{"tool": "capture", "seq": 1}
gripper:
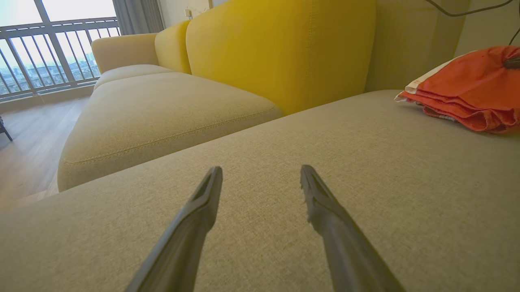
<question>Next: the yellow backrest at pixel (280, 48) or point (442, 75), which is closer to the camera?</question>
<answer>point (442, 75)</answer>
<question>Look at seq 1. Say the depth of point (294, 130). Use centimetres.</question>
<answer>31.9</answer>
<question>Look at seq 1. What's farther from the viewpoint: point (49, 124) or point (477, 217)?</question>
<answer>point (49, 124)</answer>
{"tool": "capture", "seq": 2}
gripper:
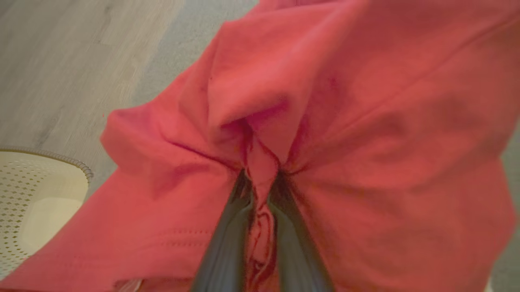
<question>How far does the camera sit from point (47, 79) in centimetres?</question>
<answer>58.6</answer>
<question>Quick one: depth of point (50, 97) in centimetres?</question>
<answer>56.8</answer>
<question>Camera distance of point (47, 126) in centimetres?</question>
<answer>54.5</answer>
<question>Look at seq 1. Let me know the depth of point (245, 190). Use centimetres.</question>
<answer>19.3</answer>
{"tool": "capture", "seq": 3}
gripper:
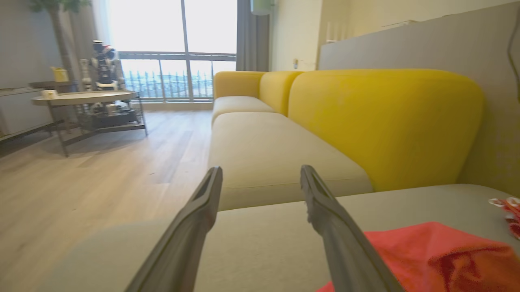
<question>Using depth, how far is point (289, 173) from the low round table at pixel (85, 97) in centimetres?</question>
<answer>160.0</answer>
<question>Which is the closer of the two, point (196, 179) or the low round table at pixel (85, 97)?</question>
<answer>point (196, 179)</answer>
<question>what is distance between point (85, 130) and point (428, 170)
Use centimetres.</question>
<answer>254.2</answer>
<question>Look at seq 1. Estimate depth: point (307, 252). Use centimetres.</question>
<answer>13.2</answer>
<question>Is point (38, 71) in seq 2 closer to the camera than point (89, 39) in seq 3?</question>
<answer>yes</answer>
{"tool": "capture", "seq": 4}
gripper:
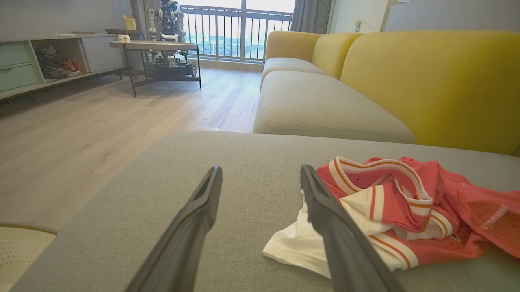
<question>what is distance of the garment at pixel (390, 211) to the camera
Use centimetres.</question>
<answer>22.3</answer>
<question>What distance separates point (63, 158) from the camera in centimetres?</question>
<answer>89.6</answer>
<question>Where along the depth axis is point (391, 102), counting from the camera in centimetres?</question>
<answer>81.6</answer>
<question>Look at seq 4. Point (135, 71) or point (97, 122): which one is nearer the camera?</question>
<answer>point (97, 122)</answer>
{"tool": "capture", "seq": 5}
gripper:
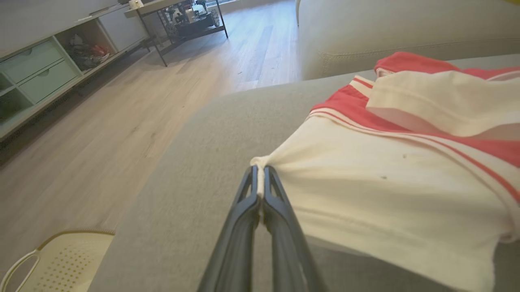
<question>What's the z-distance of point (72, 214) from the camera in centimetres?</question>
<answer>69.9</answer>
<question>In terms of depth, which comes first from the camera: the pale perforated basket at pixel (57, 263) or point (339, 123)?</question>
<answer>point (339, 123)</answer>
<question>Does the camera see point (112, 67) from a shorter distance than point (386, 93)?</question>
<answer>no</answer>
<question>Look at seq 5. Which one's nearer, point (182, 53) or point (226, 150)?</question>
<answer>point (226, 150)</answer>
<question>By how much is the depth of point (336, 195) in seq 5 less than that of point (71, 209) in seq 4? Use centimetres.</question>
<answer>55.7</answer>
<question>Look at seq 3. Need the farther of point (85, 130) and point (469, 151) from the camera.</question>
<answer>point (85, 130)</answer>
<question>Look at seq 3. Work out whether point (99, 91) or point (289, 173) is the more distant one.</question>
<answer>point (99, 91)</answer>
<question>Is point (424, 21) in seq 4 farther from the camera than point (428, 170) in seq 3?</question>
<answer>yes</answer>
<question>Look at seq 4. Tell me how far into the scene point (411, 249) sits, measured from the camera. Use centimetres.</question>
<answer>20.0</answer>
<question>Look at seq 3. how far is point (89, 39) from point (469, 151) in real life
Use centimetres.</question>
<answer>347.3</answer>
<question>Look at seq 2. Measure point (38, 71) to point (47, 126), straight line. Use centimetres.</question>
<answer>20.0</answer>
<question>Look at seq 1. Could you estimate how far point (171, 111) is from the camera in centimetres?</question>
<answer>51.8</answer>
